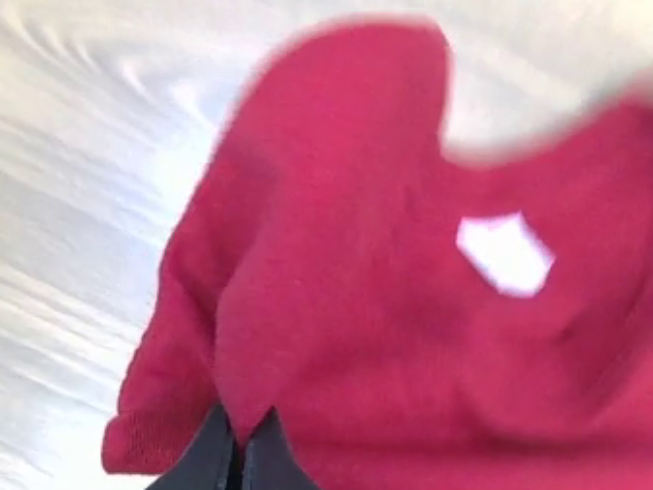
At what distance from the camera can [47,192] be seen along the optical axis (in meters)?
0.27

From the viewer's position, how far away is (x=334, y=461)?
25.7cm

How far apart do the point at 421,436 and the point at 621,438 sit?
70 mm

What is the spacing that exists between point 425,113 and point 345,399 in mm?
102

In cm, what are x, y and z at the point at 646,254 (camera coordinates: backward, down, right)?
(-27.5, 0.4, 11.2)

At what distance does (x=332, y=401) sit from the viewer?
0.26m

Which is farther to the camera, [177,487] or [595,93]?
[595,93]

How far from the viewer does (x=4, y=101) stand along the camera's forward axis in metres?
0.27

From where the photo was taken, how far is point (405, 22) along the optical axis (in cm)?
27.4

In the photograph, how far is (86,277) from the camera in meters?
0.27

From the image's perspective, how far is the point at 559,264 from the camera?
27.4 cm

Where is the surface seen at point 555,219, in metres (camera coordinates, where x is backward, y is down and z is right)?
(-0.274, -0.008, 0.080)

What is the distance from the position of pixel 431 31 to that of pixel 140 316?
0.14 m

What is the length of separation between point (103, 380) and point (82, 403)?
12 millimetres

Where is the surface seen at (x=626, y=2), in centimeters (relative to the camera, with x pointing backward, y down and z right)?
(-27.6, -8.2, 10.2)

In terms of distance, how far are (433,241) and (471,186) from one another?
23 millimetres

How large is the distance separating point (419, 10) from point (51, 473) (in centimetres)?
21.3

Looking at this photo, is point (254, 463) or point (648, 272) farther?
point (648, 272)

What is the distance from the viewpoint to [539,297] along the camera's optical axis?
272 millimetres

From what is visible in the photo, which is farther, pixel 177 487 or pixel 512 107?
pixel 512 107

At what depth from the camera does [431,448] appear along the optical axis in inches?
10.42
